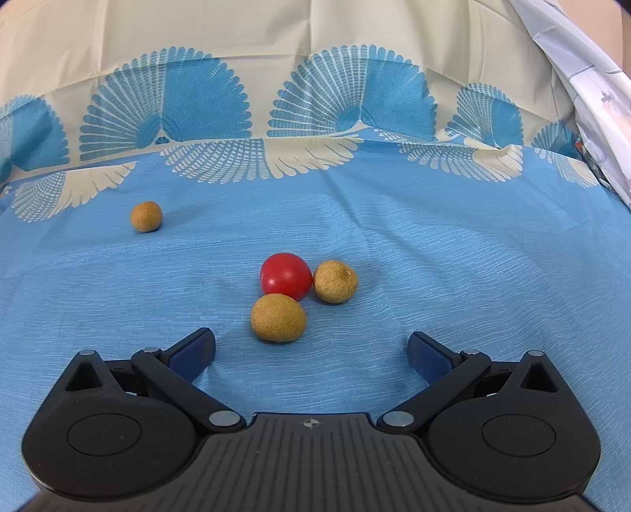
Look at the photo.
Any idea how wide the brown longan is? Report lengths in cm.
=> 2.8
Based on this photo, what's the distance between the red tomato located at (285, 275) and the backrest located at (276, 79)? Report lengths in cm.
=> 33.4
